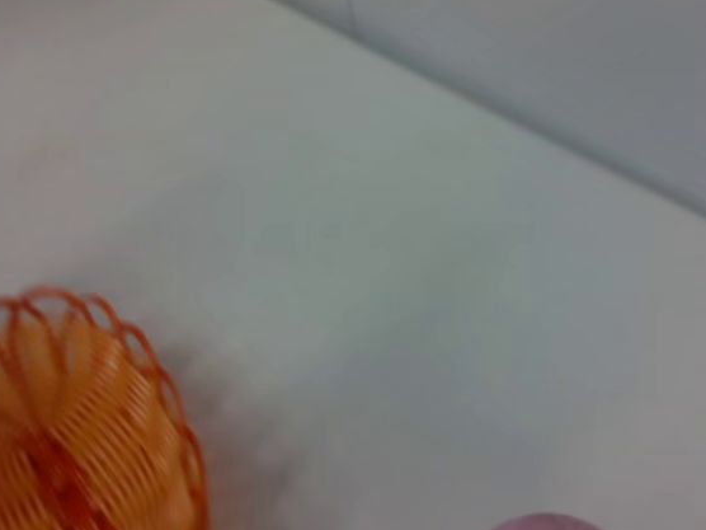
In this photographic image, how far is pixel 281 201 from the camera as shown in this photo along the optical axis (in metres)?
0.442

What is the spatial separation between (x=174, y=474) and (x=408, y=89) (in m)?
0.279

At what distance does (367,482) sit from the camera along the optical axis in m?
0.327

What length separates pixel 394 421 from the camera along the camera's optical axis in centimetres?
34.3

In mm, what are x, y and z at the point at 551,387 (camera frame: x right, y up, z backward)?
(89, -55, -341)

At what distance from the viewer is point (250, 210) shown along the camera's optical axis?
44.1 cm

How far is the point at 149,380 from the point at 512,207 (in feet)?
0.675

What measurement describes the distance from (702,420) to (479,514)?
103 mm

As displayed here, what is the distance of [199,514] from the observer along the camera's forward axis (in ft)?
1.044

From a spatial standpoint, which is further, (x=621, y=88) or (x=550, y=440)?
(x=621, y=88)

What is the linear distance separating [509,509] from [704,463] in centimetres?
8.1

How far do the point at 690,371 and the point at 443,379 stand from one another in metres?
0.108

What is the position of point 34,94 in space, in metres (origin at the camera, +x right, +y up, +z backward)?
(-0.218, 0.117, -0.542)

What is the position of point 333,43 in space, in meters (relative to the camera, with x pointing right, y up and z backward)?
(-0.013, 0.151, -0.530)

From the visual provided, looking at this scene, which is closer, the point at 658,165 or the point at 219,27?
the point at 658,165

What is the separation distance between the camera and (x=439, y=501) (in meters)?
0.316

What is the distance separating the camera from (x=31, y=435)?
35.9 cm

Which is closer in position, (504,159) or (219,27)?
(504,159)

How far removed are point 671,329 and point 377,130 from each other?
208 millimetres

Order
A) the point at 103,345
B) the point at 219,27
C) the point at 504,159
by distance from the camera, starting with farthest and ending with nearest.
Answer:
the point at 219,27
the point at 504,159
the point at 103,345

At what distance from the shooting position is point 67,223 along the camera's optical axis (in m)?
0.457

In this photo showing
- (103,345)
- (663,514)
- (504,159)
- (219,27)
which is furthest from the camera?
(219,27)

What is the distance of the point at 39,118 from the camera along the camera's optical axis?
0.524m
